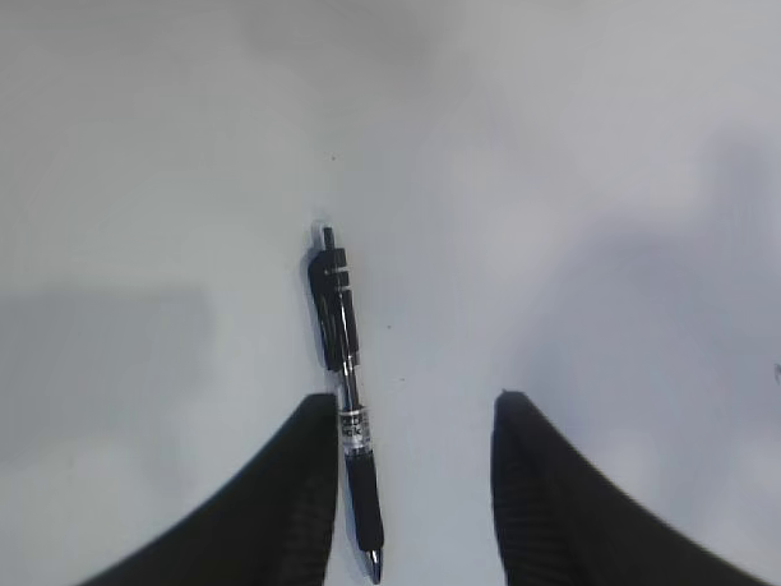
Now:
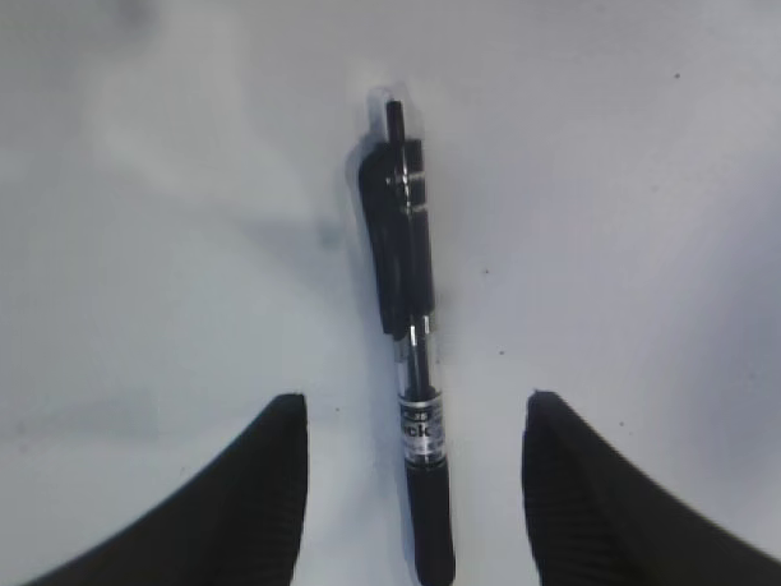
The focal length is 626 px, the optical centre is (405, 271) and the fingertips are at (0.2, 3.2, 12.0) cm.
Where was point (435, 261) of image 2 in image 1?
[357, 320]
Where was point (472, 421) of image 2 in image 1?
[387, 427]
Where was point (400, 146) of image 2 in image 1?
[332, 251]
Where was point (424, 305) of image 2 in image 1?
[352, 348]
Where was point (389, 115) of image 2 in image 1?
[325, 235]
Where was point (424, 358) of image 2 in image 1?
[354, 382]
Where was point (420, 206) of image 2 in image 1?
[346, 287]
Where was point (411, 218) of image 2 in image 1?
[341, 294]
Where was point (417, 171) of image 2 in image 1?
[343, 266]
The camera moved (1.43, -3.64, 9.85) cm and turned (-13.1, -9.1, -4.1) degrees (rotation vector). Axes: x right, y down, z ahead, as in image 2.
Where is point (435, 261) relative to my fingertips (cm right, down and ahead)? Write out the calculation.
In image 1: (357, 320)
Lens distortion: small
With the camera's turn undone = (357, 320) rotated by (13.1, 9.1, 4.1) degrees = (459, 176)
Shift in y = 176 − 261 = -85 px
Pixels from centre = 176 − 271 = -95 px
Depth = (focal length × move down − pixels from centre × move ahead) ÷ shift = (626 × (-3.64) − (-95) × 9.85) ÷ (-85) = (-2278.64 − (-935.75)) ÷ (-85) = -1342.89 ÷ (-85) = 15.8 cm
Right of the camera = (x − centre x) × depth ÷ focal length = (435 − 405) × 15.8 ÷ 626 = 0.8 cm
Down from the camera = (y − centre y) × depth ÷ focal length = (261 − 271) × 15.8 ÷ 626 = -0.3 cm
From the fingertips = (right, down, depth) − fingertips = (0.8, -0.3, 15.8) − (0.2, 3.2, 12.0) = (0.6, -3.5, 3.8) cm
Is that point where the fingertips would close? no
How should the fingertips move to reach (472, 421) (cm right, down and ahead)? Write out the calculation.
In image 1: (387, 427)
Lens distortion: small
With the camera's turn undone = (387, 427) rotated by (13.1, 9.1, 4.1) degrees = (480, 283)
Shift in y = 283 − 421 = -138 px
Pixels from centre = 283 − 271 = 12 px
Depth = (focal length × move down − pixels from centre × move ahead) ÷ shift = (626 × (-3.64) − 12 × 9.85) ÷ (-138) = (-2278.64 − 118.2) ÷ (-138) = -2396.84 ÷ (-138) = 17.4 cm
Right of the camera = (x − centre x) × depth ÷ focal length = (472 − 405) × 17.4 ÷ 626 = 1.9 cm
Down from the camera = (y − centre y) × depth ÷ focal length = (421 − 271) × 17.4 ÷ 626 = 4.2 cm
From the fingertips = (right, down, depth) − fingertips = (1.9, 4.2, 17.4) − (0.2, 3.2, 12.0) = (1.7, 1.0, 5.4) cm
Is that point where the fingertips would close? no
